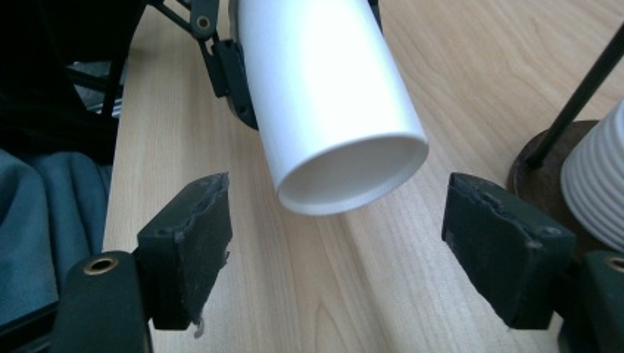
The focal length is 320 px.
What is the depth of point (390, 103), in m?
0.104
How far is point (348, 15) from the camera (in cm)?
11.3
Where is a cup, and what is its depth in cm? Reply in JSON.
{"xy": [331, 96], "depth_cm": 10.2}
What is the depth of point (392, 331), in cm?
15.5
